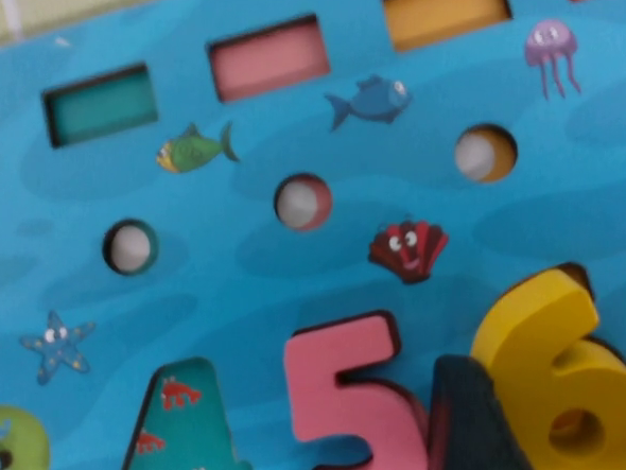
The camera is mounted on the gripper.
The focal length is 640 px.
<question>What is the depth value of the blue board at 295,271?</question>
<answer>136 millimeters.</answer>
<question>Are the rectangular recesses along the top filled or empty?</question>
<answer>Empty, no pieces in them</answer>
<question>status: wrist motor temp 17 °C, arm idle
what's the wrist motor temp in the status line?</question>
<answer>The wrist motor temp is 17 °C.</answer>
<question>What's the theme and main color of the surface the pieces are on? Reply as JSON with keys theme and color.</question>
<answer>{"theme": "underwater", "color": "blue"}</answer>
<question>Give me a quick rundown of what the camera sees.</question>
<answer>A blue sea-themed puzzle board fills most of the view, printed with fish, a jellyfish, a starfish and a red shell. Chunky number pieces, including a pink 5 and a yellow 6, are along the bottom, with round holes and rectangular recesses above them. A dark shape, possibly a gripper finger, pokes in at the bottom edge.</answer>
